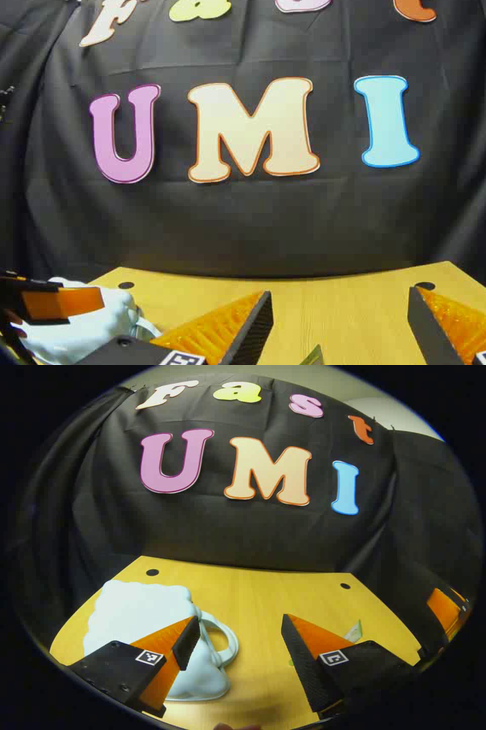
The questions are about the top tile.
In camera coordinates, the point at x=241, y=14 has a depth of 789 millimetres.
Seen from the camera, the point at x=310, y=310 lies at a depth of 555 millimetres.
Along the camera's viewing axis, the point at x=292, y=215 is 748 millimetres out.
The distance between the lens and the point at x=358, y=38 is 731 millimetres.
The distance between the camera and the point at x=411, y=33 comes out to 689 millimetres.
